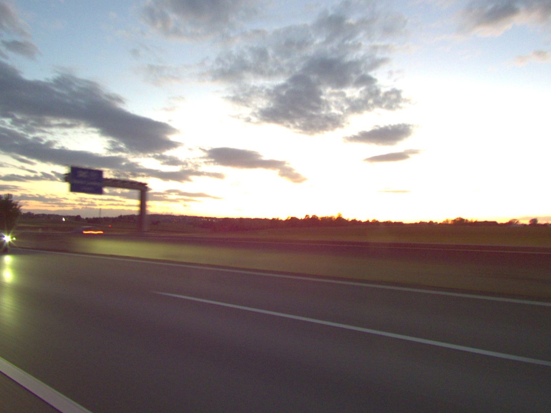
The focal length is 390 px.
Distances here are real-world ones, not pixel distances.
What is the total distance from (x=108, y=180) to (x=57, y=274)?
38041 mm

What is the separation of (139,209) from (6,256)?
34011 millimetres

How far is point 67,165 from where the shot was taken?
1656 inches

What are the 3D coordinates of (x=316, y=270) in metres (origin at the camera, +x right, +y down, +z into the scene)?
(1.08, 1.68, 10.71)

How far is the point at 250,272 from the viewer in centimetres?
1135

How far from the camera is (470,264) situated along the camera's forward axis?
8.79 meters

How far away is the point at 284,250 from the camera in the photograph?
454 inches

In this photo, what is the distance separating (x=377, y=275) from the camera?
971 cm

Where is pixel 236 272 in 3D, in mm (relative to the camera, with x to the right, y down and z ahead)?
(-1130, 1848, 11233)

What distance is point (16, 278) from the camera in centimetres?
1004

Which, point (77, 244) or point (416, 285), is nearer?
point (416, 285)

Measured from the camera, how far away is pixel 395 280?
9460 millimetres

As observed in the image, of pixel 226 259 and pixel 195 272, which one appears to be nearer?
pixel 195 272

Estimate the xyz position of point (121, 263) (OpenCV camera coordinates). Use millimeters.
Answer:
(-5620, 2027, 13835)

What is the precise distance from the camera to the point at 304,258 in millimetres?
11094

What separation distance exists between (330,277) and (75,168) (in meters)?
40.4

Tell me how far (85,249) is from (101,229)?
25810 mm

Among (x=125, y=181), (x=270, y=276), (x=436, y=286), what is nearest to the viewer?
(x=436, y=286)

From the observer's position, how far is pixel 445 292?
325 inches

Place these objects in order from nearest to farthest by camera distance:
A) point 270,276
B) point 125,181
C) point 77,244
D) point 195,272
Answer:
point 270,276, point 195,272, point 77,244, point 125,181

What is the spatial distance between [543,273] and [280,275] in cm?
567

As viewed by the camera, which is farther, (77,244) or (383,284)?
(77,244)

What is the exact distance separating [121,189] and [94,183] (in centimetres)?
432
